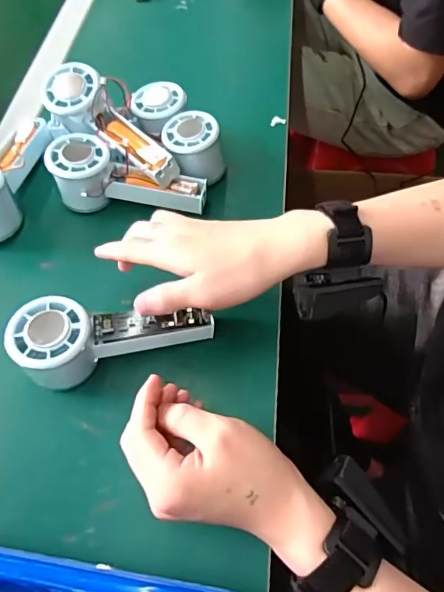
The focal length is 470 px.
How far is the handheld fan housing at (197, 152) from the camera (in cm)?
48.1
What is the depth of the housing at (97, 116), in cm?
45.5
